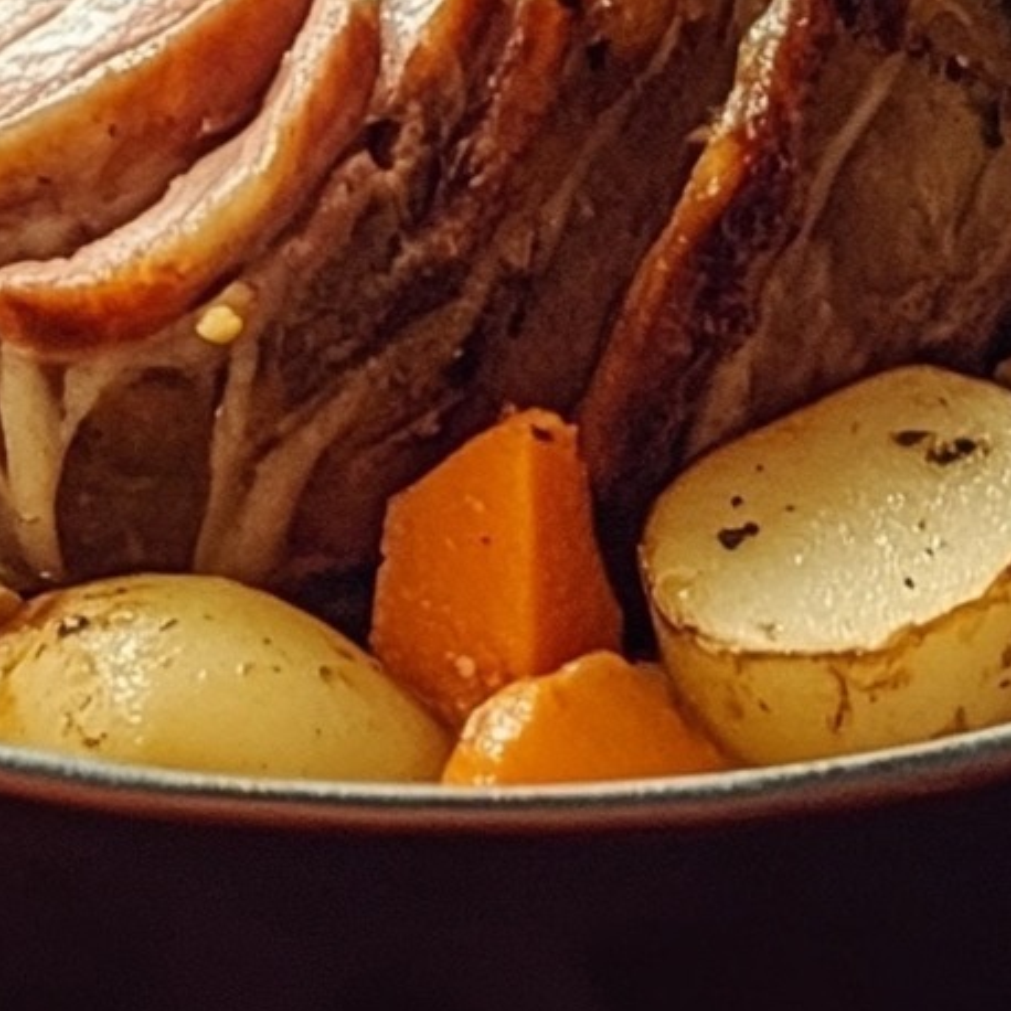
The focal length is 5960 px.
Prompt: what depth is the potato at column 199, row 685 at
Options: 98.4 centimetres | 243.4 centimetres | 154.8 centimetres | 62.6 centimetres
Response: 62.6 centimetres

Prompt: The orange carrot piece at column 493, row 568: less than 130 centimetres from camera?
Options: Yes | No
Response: Yes

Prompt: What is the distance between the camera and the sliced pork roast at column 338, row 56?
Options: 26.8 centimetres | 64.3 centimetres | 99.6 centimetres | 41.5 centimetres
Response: 64.3 centimetres

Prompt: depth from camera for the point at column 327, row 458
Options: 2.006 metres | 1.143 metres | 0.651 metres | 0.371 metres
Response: 0.651 metres

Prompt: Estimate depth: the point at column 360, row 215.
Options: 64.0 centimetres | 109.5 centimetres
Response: 64.0 centimetres

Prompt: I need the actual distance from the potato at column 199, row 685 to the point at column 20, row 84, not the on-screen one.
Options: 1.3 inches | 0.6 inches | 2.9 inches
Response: 2.9 inches

